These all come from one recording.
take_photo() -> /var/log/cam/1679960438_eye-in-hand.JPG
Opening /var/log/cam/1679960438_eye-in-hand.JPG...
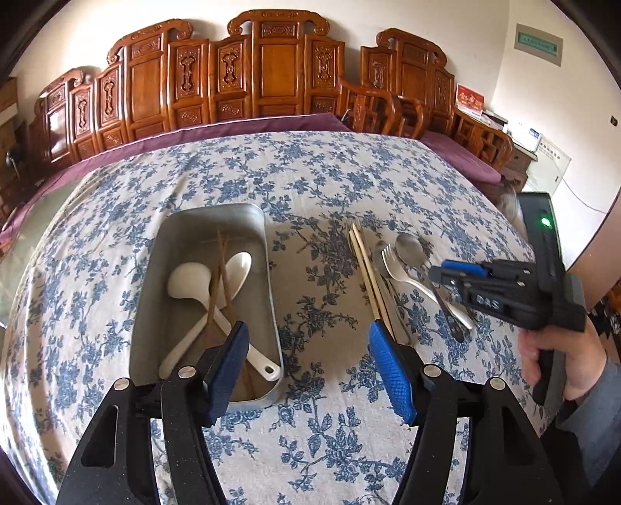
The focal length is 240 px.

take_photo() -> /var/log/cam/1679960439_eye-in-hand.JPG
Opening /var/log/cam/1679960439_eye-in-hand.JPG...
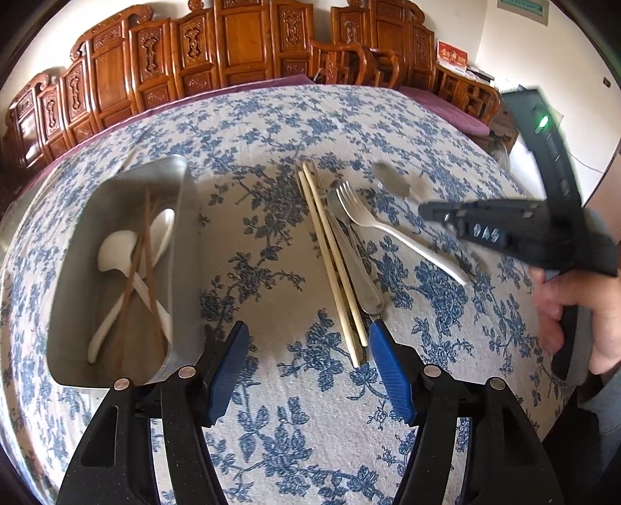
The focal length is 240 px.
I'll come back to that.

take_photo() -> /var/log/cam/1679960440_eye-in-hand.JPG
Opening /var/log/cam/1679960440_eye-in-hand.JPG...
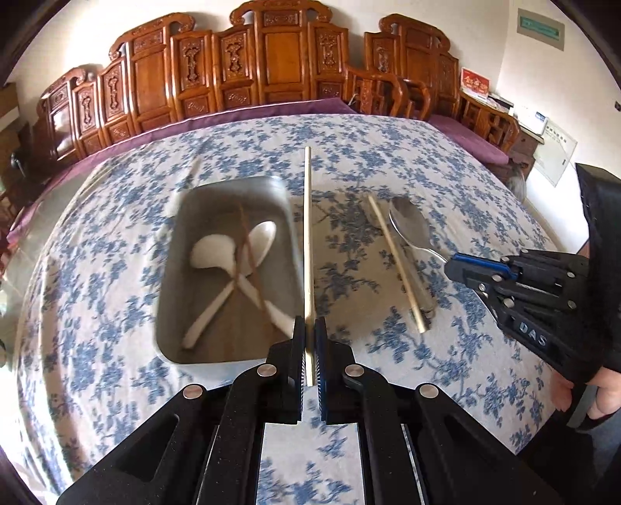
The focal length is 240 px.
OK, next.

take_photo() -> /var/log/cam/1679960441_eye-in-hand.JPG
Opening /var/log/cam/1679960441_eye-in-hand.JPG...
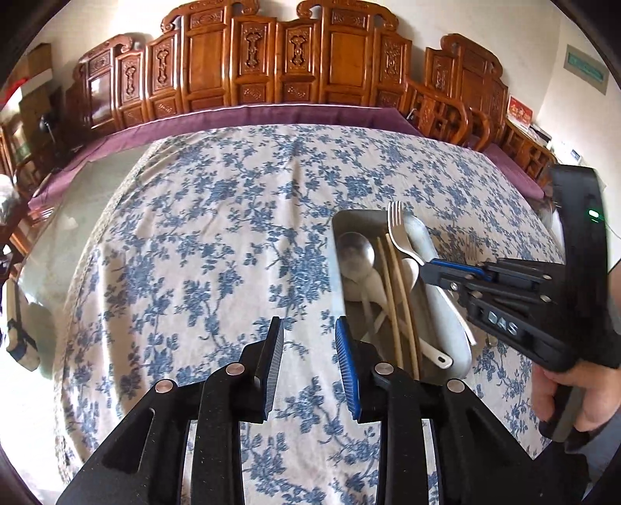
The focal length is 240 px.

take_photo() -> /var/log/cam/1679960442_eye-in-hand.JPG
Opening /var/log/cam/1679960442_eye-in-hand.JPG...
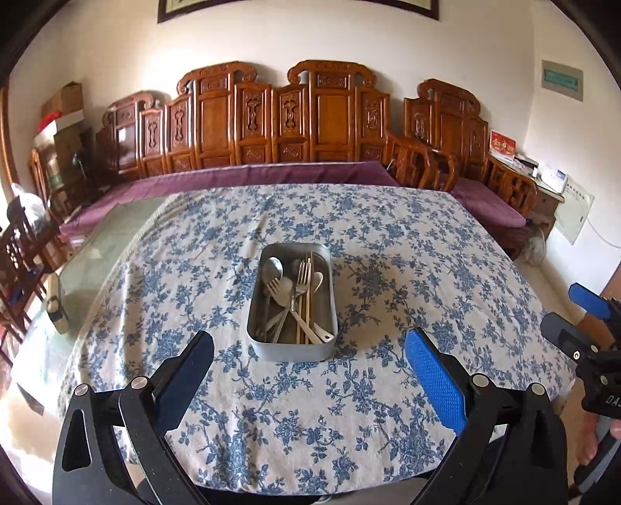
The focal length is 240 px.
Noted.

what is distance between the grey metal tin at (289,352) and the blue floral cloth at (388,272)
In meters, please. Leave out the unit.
0.268
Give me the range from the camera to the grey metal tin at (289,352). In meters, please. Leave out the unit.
0.298
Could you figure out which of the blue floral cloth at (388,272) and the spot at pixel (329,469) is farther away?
blue floral cloth at (388,272)
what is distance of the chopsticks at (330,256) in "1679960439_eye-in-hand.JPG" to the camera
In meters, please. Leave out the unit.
0.192
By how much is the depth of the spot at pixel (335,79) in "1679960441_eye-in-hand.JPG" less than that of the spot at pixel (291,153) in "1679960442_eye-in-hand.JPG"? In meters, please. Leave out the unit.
0.367
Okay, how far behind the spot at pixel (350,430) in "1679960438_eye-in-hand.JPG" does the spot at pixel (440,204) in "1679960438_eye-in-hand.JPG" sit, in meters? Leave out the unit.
0.240
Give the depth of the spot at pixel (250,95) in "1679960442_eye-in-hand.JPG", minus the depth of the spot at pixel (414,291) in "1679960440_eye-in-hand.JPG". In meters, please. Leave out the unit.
0.868
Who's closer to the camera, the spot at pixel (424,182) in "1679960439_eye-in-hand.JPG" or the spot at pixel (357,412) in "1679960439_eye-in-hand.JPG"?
spot at pixel (357,412) in "1679960439_eye-in-hand.JPG"
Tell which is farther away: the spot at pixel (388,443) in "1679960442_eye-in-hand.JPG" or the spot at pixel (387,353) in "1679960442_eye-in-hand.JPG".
spot at pixel (387,353) in "1679960442_eye-in-hand.JPG"
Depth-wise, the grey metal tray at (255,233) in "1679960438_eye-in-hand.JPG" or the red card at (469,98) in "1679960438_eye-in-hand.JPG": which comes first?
grey metal tray
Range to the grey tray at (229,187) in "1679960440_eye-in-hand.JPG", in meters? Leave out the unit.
0.265
